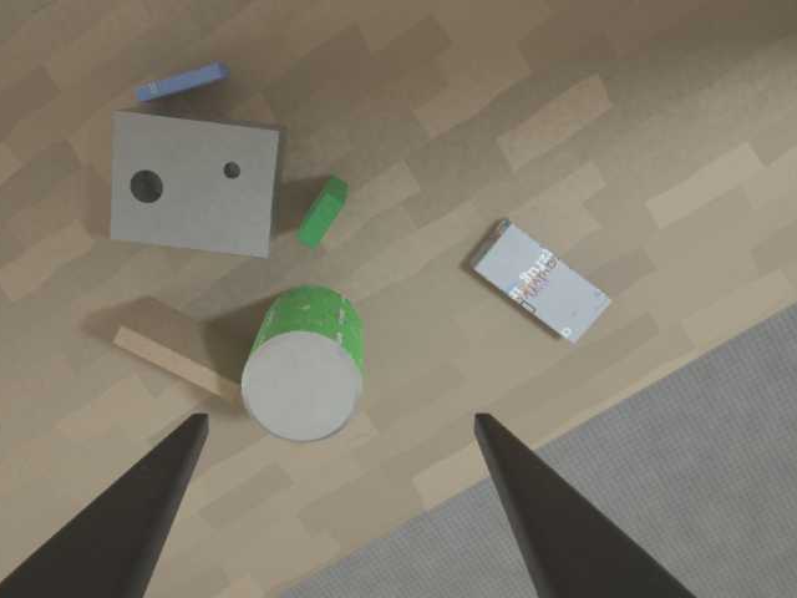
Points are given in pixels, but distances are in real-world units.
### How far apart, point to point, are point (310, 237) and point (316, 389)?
92 millimeters

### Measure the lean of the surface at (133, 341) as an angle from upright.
89°

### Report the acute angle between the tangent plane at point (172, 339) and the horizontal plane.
90°

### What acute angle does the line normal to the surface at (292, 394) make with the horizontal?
90°

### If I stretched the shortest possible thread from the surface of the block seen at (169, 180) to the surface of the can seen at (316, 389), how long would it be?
35 millimeters

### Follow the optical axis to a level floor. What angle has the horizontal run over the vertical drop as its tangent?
17°

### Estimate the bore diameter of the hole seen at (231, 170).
11 millimeters

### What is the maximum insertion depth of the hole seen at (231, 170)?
20 millimeters

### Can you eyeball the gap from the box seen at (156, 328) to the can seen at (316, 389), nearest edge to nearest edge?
8 millimeters

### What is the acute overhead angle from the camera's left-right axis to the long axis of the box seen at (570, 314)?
38°

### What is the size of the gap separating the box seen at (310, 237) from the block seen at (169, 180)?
19 millimeters

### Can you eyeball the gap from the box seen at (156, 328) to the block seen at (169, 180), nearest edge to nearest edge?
51 millimeters

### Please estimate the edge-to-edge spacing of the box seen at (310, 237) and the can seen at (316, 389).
44 millimeters

